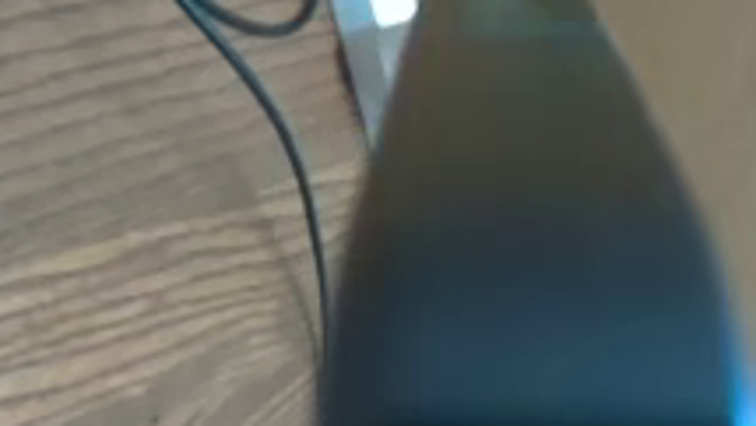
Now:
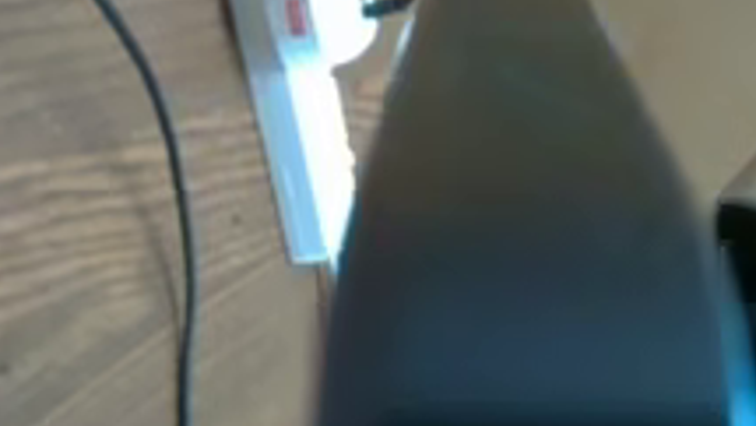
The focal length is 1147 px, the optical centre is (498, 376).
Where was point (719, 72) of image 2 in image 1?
out of view
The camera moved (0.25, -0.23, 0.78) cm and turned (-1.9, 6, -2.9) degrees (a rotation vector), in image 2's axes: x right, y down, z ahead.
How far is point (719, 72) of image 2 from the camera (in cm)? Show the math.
In image 1: out of view, so can't triangulate
Estimated depth ~ 92.0 cm
